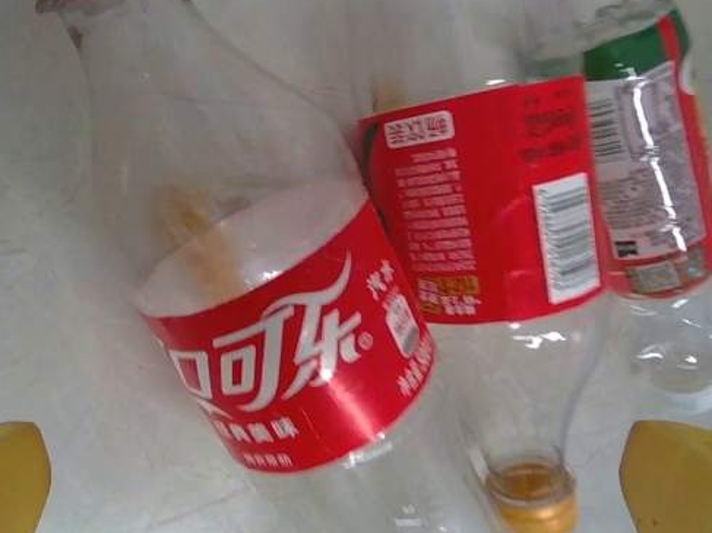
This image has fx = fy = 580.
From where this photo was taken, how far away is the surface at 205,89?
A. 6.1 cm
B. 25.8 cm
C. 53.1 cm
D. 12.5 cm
D
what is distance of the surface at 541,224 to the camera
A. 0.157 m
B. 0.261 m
A
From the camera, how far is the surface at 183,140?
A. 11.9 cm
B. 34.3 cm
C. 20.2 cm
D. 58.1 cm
A
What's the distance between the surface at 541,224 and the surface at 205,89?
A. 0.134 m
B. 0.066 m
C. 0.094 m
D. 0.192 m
C
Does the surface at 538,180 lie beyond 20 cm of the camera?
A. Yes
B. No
B
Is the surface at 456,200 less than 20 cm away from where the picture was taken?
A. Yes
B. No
A
